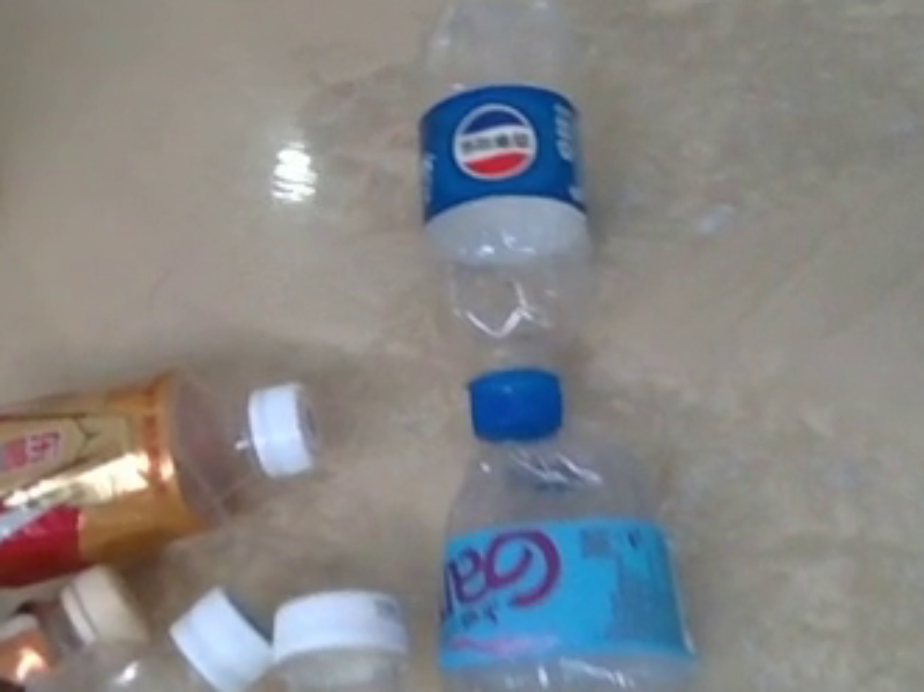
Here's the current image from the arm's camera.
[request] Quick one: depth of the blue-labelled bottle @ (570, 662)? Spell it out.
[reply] Two hundred ninety-seven millimetres.
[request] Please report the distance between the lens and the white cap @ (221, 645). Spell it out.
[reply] Three hundred thirty-four millimetres.
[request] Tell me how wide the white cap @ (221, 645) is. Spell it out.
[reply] Thirty millimetres.
